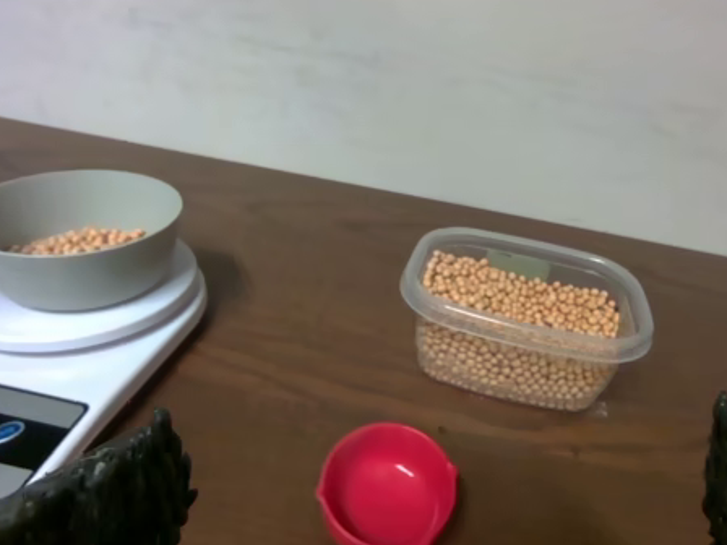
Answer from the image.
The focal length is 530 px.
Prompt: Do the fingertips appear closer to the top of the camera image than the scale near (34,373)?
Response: no

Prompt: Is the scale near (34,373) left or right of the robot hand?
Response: left

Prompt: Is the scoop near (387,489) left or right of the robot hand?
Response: left

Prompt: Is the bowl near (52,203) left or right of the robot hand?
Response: left

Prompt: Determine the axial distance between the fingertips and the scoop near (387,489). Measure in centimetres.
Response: 12.6 centimetres

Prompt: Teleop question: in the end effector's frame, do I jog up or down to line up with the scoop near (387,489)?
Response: down

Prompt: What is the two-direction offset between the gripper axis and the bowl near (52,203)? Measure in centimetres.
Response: left: 25.7 centimetres; down: 3.0 centimetres

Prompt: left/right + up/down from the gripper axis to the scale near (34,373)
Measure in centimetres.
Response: left: 21.9 centimetres; down: 9.6 centimetres

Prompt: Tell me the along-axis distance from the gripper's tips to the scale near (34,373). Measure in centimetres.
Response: 16.3 centimetres

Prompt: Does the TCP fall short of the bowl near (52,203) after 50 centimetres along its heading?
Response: no

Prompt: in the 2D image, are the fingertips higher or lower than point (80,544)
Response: higher

